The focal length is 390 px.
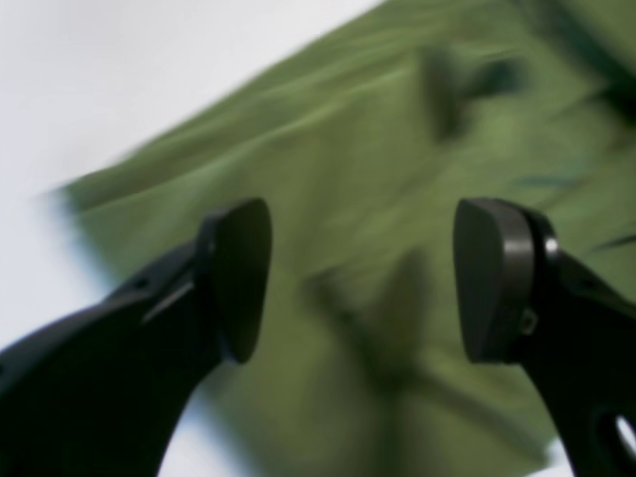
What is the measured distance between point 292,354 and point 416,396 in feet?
0.182

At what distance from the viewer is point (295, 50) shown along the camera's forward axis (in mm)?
173

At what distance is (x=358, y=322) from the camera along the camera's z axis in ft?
0.526

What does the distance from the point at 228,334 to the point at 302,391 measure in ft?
0.245

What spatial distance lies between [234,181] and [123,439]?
0.352 ft

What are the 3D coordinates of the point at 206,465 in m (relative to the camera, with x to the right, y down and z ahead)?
(-0.040, 0.084, 0.147)

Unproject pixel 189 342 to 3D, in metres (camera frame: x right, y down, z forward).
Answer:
(-0.026, 0.021, 0.083)

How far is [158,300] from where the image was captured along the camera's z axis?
0.075 m

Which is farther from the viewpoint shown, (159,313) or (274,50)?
(274,50)

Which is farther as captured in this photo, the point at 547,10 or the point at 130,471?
the point at 547,10

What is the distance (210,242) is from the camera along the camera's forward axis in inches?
3.29

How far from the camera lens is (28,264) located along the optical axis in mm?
152

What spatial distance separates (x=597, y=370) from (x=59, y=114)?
0.189 m

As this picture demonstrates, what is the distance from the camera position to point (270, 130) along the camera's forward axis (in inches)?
6.52

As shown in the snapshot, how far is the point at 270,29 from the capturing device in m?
0.174

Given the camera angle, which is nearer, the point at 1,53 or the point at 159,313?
the point at 159,313

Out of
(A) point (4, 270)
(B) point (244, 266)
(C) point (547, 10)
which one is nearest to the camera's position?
(B) point (244, 266)

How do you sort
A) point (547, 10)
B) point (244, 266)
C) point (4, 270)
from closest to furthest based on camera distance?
point (244, 266) < point (4, 270) < point (547, 10)

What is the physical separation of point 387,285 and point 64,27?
0.163m

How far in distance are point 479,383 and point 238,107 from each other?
155 millimetres

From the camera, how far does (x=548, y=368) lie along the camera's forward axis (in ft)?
0.243

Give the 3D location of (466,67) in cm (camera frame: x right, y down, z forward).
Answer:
(7.4, -8.5, 18.5)

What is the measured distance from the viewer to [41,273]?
0.499 feet
